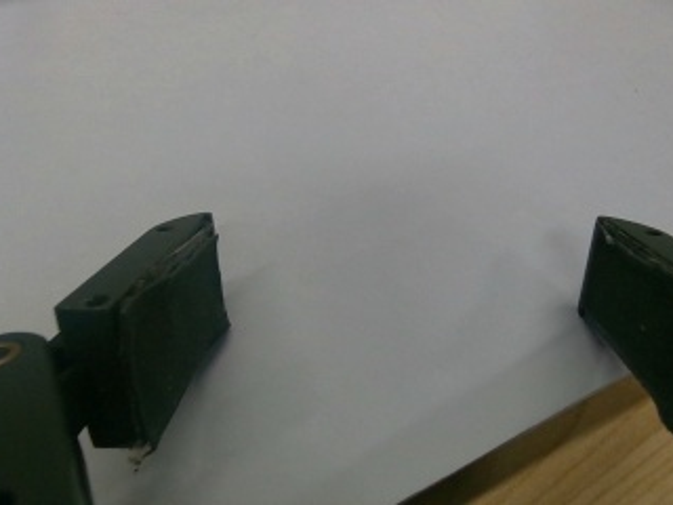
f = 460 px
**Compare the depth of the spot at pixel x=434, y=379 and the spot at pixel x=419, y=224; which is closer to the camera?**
The spot at pixel x=434, y=379.

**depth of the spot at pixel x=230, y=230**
11.7 cm.

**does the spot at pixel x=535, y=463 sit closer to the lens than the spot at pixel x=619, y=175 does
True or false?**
True.

